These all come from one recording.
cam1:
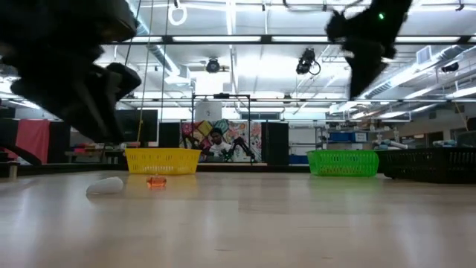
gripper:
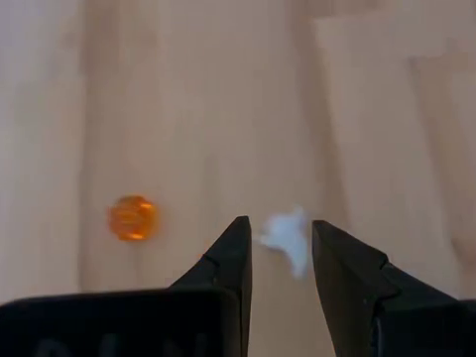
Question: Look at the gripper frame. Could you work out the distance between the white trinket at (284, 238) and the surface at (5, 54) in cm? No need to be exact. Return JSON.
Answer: {"estimate_cm": 21}

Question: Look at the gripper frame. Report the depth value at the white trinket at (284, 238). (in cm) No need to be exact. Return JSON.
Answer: {"estimate_cm": 16}

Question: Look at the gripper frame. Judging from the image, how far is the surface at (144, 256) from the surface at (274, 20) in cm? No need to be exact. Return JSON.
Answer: {"estimate_cm": 15}

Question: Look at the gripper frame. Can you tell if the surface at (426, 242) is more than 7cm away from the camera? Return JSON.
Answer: {"estimate": true}

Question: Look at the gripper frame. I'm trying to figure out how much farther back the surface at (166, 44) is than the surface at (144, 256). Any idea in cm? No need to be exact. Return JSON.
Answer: {"estimate_cm": 3}

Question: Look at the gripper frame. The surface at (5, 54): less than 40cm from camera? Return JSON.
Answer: {"estimate": true}

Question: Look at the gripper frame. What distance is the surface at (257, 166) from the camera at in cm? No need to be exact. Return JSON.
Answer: {"estimate_cm": 17}

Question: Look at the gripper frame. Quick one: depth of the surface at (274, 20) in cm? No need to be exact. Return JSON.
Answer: {"estimate_cm": 19}

